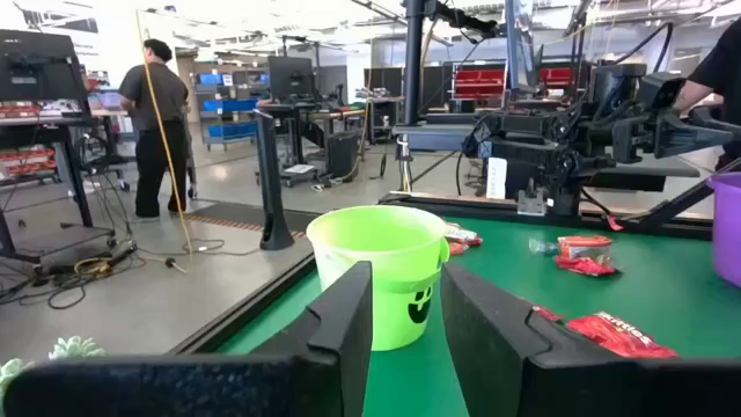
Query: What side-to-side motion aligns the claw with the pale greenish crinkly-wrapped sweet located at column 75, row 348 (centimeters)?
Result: left 15.5
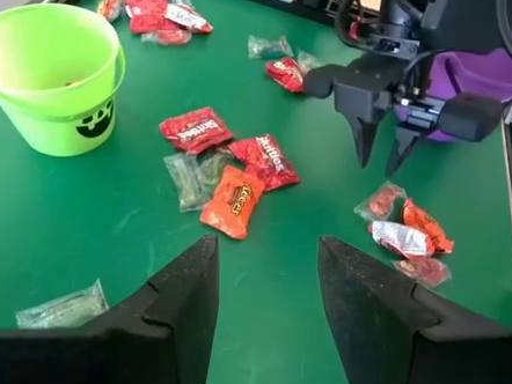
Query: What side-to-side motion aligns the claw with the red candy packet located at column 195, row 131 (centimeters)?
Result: left 6.4
